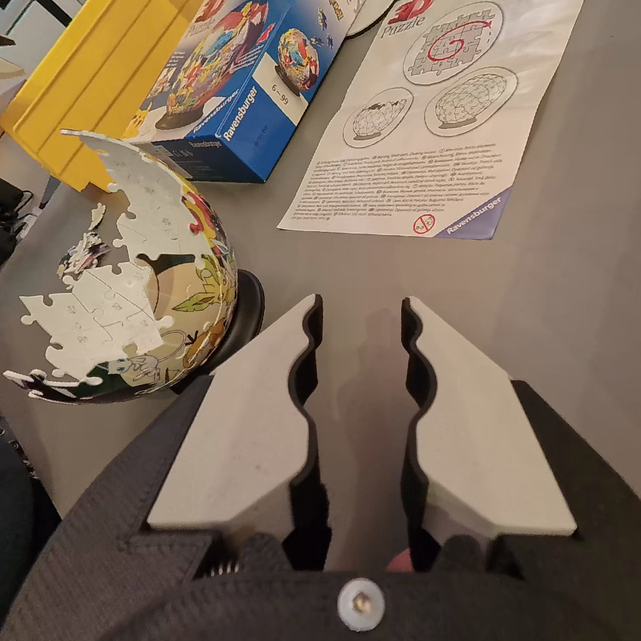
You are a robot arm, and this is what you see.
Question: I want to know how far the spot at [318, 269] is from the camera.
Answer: ~231 millimetres

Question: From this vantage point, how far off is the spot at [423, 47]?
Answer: ~263 millimetres

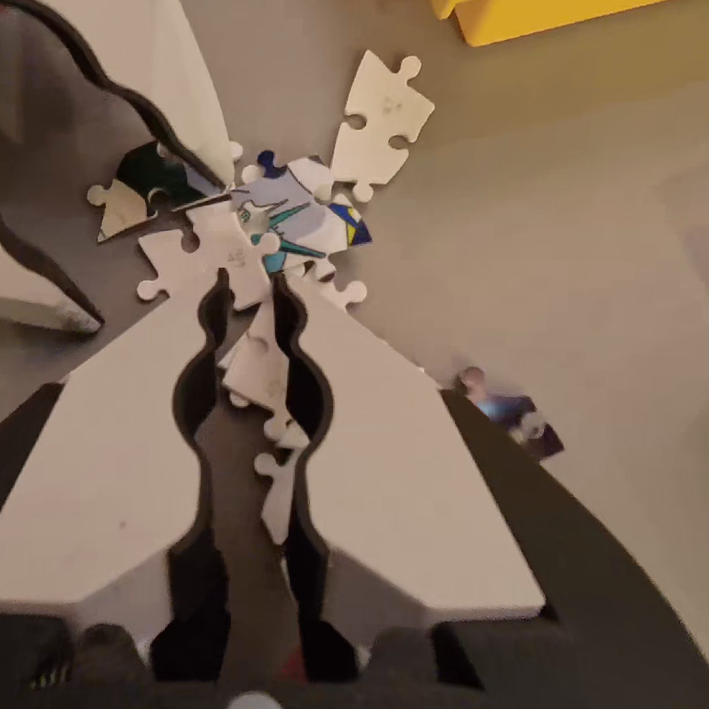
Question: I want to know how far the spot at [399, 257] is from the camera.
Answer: ~163 millimetres

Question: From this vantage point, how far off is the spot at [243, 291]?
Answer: ~150 millimetres

